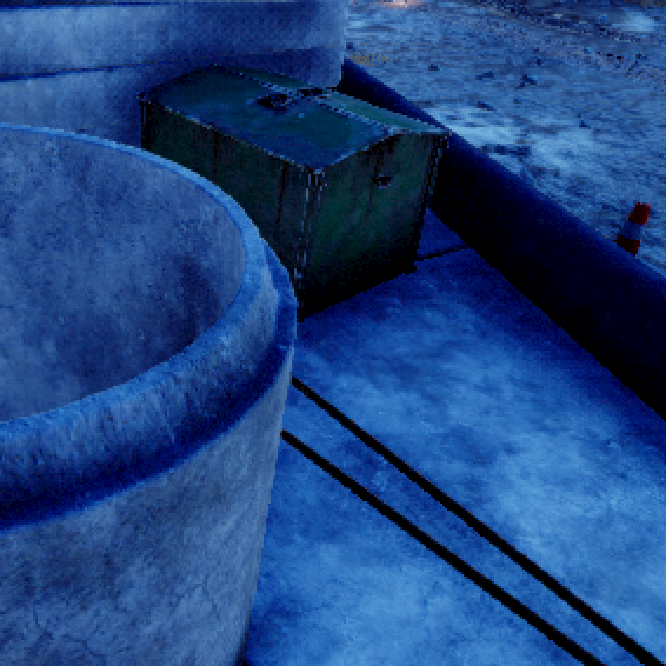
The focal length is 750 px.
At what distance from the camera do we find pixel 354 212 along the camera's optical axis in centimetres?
404

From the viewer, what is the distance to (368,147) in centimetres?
382

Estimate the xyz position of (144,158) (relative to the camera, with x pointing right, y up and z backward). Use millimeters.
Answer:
(-542, 475, -2164)

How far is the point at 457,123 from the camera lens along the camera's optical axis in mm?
7445

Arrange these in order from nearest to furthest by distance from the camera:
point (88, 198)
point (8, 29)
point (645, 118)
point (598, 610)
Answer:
1. point (88, 198)
2. point (598, 610)
3. point (8, 29)
4. point (645, 118)

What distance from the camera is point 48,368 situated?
264 centimetres

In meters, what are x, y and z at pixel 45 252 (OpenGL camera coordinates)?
(-0.95, 0.25, -2.42)

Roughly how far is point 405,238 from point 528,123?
3653 mm

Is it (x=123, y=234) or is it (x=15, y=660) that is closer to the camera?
(x=15, y=660)

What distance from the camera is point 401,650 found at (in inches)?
92.9

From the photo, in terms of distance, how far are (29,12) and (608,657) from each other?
392 centimetres

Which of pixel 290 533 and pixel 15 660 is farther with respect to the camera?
pixel 290 533

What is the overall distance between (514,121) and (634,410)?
449 cm

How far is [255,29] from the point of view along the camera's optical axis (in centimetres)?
498

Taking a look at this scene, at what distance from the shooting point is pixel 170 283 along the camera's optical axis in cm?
228

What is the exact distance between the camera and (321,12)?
528 centimetres

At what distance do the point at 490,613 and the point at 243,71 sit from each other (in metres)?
3.36

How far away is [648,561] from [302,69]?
13.0ft

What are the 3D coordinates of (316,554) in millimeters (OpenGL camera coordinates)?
(-66, -810, -2655)

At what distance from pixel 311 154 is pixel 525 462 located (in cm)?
172

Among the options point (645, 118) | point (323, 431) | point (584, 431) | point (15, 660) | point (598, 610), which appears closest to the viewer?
point (15, 660)

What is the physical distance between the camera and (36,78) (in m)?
4.05

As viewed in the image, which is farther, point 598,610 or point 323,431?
point 323,431
